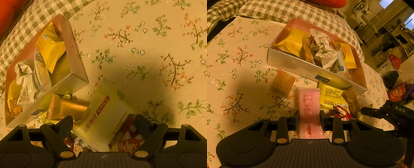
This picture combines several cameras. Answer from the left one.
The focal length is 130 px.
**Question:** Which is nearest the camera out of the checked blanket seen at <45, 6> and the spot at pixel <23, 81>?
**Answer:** That's the spot at pixel <23, 81>.

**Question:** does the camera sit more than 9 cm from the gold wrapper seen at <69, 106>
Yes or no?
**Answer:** yes

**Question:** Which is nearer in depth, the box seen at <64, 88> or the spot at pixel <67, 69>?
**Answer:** The nearer one is the box seen at <64, 88>.

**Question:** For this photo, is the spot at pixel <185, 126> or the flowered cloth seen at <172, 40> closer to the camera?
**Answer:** I'd say the spot at pixel <185, 126>.

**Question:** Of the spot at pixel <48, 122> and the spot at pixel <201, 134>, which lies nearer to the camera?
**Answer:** Should be the spot at pixel <201, 134>.

